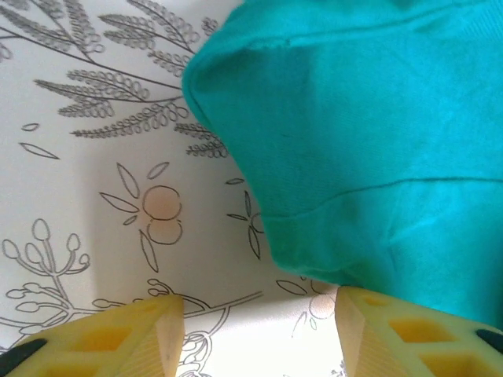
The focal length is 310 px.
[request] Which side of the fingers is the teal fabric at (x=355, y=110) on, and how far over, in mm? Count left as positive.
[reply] -26
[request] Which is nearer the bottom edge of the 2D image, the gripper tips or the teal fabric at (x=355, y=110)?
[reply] the gripper tips
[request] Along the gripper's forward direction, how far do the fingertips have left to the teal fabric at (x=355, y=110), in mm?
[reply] 15
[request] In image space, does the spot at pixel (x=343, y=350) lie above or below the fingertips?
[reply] below
